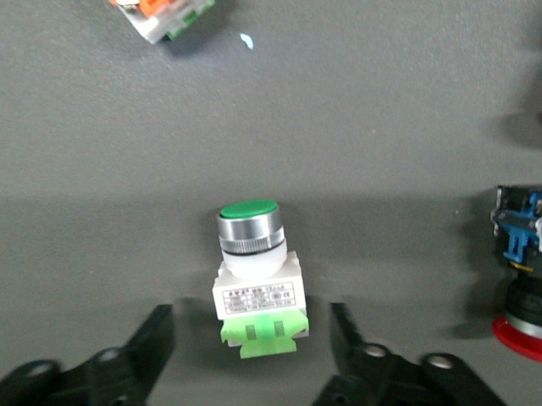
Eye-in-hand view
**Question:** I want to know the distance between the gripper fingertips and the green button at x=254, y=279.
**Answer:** 0.045 metres

